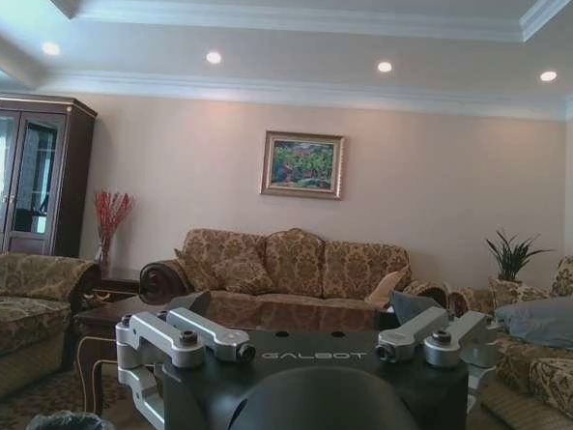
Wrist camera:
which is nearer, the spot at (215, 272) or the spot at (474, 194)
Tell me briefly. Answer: Looks like the spot at (215, 272).
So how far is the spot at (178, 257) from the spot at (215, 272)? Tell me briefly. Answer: Roughly 1.2 ft in a straight line.
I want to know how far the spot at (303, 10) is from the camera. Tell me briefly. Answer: Around 9.1 ft.
